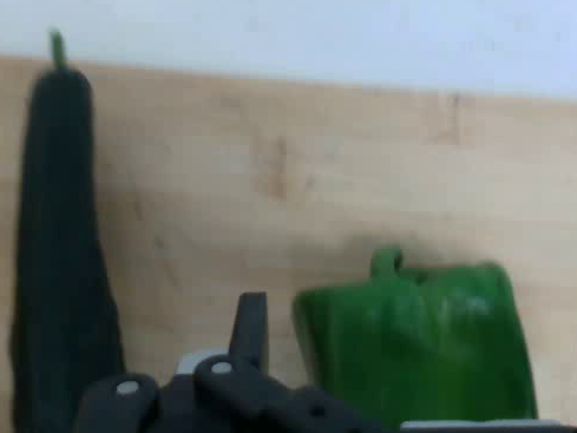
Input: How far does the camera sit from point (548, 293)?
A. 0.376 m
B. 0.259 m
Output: B
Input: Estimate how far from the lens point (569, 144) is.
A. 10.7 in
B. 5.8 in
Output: A
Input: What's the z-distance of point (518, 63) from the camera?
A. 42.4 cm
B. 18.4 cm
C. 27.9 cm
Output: C
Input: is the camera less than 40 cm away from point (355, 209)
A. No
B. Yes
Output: B
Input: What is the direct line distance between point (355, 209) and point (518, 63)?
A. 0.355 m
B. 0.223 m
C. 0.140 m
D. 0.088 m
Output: D
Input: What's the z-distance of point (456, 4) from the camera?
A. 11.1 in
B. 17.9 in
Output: A
